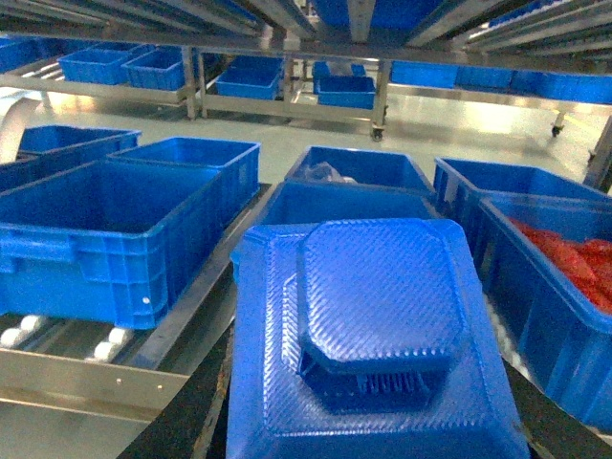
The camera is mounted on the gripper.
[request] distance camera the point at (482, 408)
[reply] 5.9 centimeters.
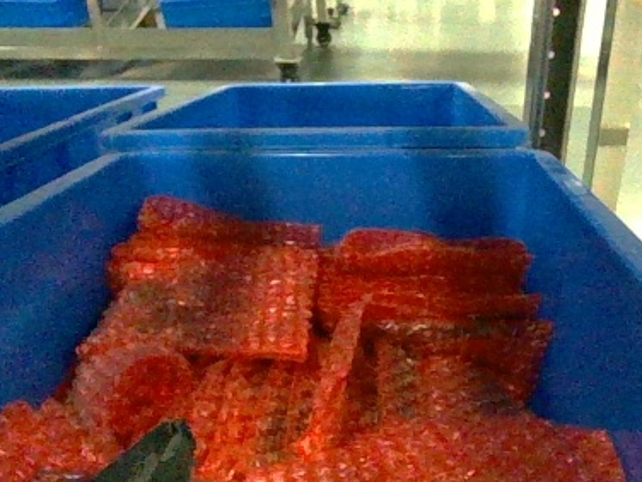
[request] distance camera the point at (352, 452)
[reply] 29.7 centimeters.
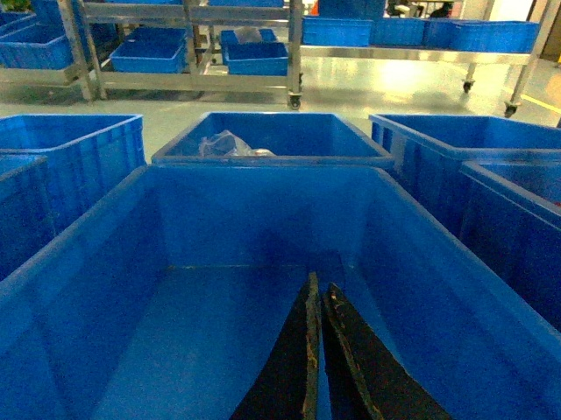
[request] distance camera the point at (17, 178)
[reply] 44.1 centimeters.
